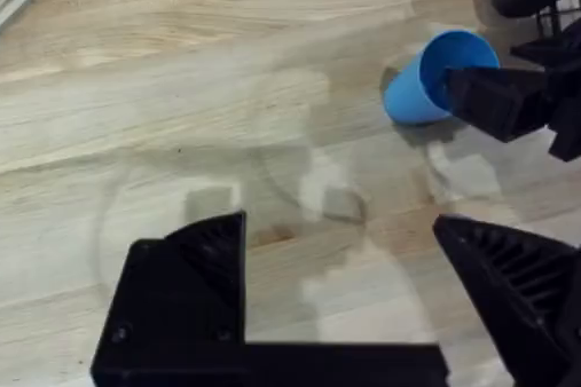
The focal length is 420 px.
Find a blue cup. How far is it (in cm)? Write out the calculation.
Position in the image: (415, 96)
Edge pixels: (397, 122), (481, 36)
Size in pixels = sqrt((481 - 397)^2 + (122 - 36)^2) = 120 px
Real size ≈ 11.3 cm
Depth = focal length * real size / size in pixels = 420 * 11.3 / 120 = 39.5 cm
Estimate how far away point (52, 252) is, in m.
0.445
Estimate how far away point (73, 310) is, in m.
0.445
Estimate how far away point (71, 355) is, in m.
0.443
